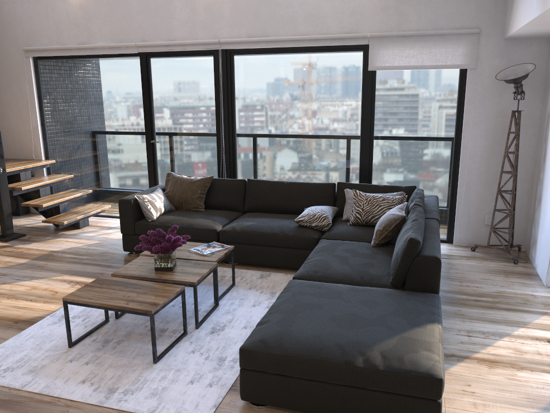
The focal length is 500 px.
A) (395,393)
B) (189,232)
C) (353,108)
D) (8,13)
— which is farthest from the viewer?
(8,13)

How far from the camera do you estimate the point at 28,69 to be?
6.30 m

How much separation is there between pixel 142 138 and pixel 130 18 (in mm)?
1388

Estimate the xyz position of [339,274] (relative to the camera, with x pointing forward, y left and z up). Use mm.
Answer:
(3435, -446, -470)

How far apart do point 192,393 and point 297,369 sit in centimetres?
66

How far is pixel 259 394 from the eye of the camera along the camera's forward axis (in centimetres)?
253

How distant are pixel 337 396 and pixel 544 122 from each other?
3.52 m

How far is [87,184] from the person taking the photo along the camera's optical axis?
651cm

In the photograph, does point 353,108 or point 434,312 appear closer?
point 434,312

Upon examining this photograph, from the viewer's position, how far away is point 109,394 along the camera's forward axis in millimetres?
2697

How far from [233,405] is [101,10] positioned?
4.98 meters

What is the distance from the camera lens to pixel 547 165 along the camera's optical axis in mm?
4339

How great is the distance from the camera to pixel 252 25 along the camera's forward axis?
17.5ft

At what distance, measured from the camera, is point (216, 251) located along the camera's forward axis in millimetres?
3948

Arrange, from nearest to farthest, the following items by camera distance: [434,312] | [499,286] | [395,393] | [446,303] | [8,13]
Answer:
[395,393] < [434,312] < [446,303] < [499,286] < [8,13]

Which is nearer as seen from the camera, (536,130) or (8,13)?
(536,130)

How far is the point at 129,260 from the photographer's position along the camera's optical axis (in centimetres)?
485

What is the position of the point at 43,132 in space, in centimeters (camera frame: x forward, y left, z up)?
(651, 304, 97)

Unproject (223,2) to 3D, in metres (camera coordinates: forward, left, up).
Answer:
(5.38, 0.56, 2.20)

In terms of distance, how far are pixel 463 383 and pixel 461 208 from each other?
2.68 m

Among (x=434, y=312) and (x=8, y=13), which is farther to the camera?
(x=8, y=13)

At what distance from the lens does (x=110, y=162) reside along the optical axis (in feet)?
20.8

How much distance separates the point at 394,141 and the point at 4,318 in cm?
394
